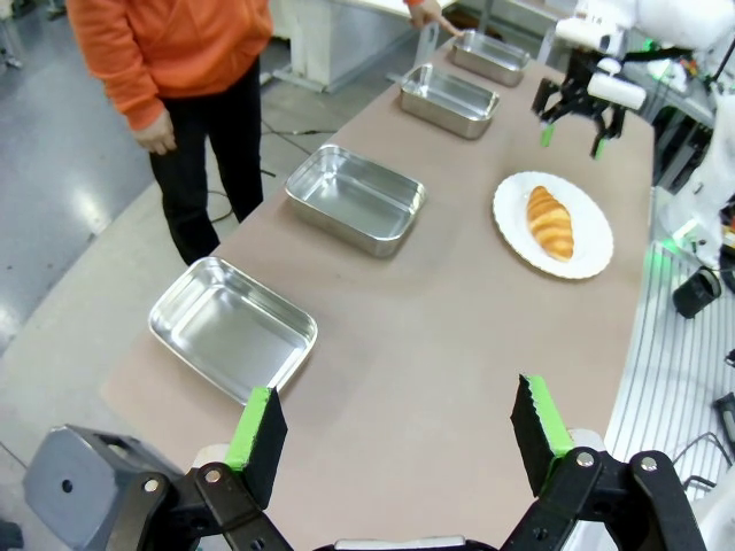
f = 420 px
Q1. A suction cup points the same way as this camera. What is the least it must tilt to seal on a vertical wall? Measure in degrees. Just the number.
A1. 58

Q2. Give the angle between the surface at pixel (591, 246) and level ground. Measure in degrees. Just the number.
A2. 9

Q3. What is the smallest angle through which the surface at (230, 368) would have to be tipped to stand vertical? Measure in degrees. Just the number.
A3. 89

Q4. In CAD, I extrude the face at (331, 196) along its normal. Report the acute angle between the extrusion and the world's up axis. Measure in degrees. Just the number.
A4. 7

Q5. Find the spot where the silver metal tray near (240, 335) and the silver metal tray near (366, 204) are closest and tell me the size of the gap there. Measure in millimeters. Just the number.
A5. 122

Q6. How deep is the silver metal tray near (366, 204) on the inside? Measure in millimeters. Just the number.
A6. 51

